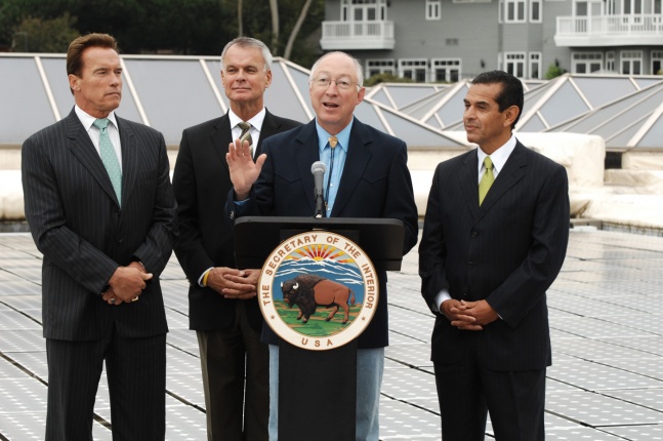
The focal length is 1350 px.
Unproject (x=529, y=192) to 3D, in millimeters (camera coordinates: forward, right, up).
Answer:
(6125, 896, 128)

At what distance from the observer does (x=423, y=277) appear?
6301 millimetres

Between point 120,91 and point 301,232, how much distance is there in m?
1.46

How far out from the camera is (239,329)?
22.1 feet

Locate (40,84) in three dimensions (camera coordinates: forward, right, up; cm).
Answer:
(2341, -504, 235)

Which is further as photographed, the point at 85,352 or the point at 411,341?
the point at 411,341

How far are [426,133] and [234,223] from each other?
63.7 ft

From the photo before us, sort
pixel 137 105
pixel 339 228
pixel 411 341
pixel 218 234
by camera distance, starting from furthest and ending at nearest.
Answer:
pixel 137 105 > pixel 411 341 > pixel 218 234 > pixel 339 228

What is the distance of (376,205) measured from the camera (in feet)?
20.1

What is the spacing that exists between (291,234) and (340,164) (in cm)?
79

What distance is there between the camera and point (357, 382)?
586 cm

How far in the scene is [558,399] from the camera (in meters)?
9.29

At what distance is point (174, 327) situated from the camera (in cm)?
1204

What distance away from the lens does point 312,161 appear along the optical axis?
239 inches

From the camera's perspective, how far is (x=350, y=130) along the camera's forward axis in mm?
6148

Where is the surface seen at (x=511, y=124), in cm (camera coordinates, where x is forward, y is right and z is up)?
(626, 83, 44)

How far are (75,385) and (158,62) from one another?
19229mm

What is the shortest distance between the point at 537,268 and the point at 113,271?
1.90 m

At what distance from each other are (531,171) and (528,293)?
57cm

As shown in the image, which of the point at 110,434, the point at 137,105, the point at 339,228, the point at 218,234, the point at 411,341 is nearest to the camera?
the point at 339,228

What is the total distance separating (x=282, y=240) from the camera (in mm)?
5465

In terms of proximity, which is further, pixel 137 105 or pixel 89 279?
pixel 137 105

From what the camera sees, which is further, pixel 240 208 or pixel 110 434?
pixel 110 434
